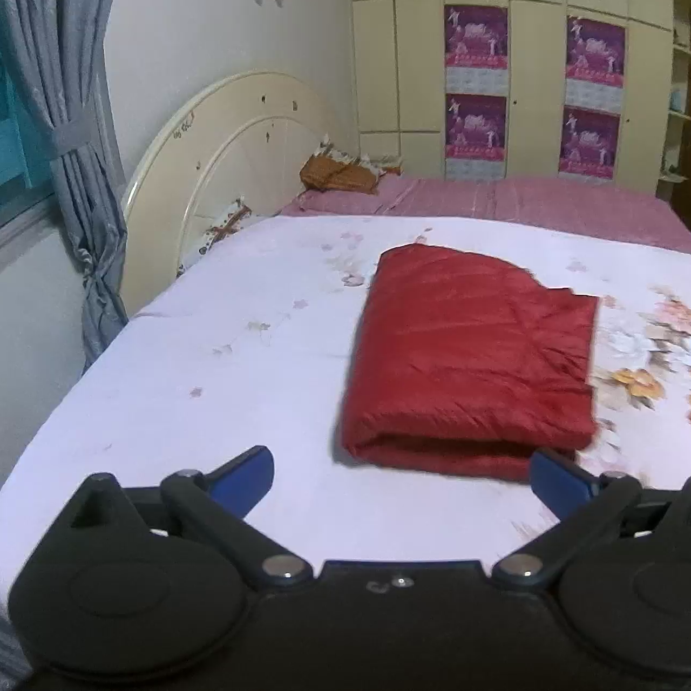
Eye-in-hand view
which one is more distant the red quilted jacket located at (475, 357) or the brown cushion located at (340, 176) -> It's the brown cushion.
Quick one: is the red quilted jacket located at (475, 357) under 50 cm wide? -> yes
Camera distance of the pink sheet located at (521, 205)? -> Roughly 160.4 cm.
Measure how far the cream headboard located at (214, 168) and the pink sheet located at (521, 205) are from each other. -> My estimate is 122.8 cm.
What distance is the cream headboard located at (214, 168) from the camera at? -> It's roughly 107.6 cm from the lens.
